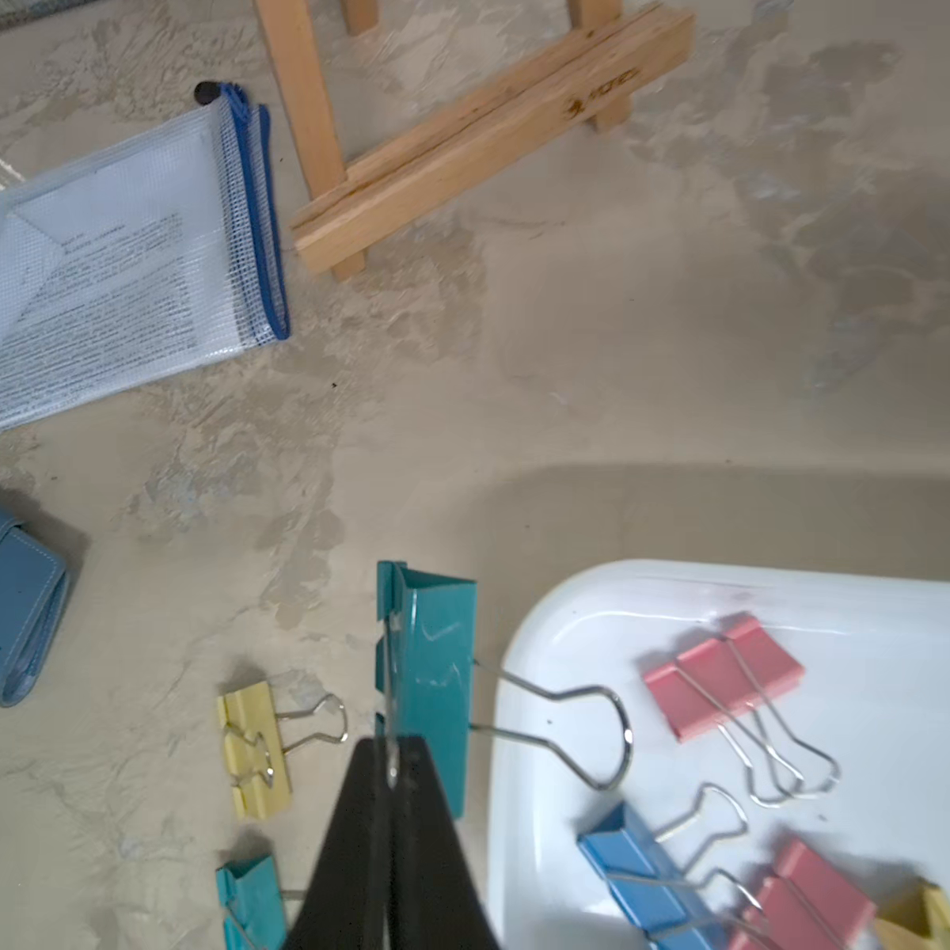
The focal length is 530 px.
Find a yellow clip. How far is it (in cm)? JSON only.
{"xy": [919, 921], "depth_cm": 18.7}
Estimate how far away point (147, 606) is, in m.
0.269
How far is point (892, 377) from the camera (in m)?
0.224
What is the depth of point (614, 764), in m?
0.213
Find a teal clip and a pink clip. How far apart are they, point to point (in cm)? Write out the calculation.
Teal clip: at (248, 879), depth ≈ 22.3 cm
Pink clip: at (708, 661), depth ≈ 20.9 cm
Difference across the image ≈ 20.6 cm
Depth difference = 22.3 − 20.9 = 1.4 cm
Distance = √(difference across the image² + depth difference²) = √(20.6² + 1.4²) = 20.6 cm
